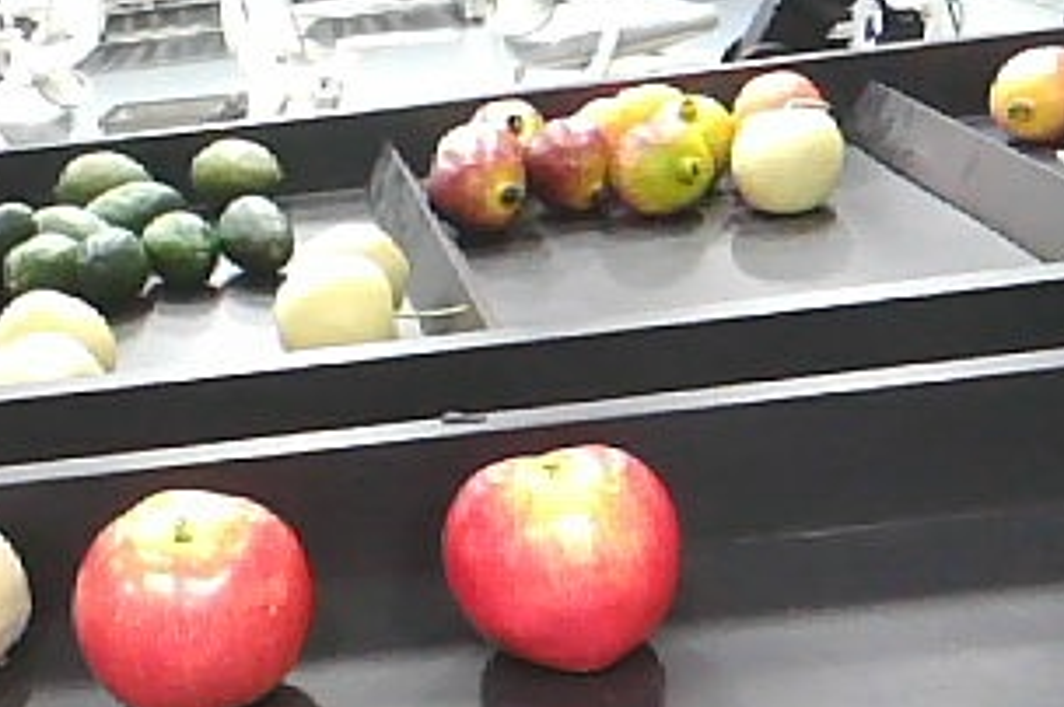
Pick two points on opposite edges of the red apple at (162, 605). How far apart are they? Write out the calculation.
Actual span ≈ 9.7 cm
Endpoints: (75, 605), (313, 605)
Span in the image = 313 − 75 = 238 px
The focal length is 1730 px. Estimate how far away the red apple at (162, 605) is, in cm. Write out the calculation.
Depth = focal length × actual span ÷ span in the image = 1730 × 9.7 ÷ 238 = 70.5 cm
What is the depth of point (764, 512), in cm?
82.5
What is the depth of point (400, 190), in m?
1.407
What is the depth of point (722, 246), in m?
1.284
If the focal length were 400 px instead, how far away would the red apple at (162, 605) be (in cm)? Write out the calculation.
Depth = focal length × actual span ÷ span in the image = 400 × 9.7 ÷ 238 = 16.3 cm
